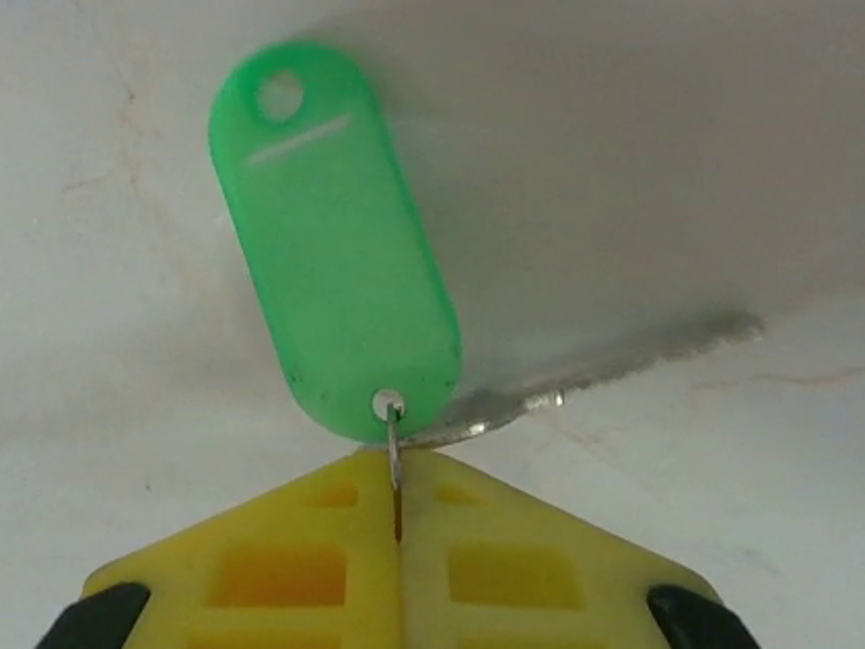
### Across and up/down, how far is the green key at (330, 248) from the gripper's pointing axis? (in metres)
Go 0.008m to the left and 0.024m up.

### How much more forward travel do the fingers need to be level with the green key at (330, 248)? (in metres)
0.015m ahead.

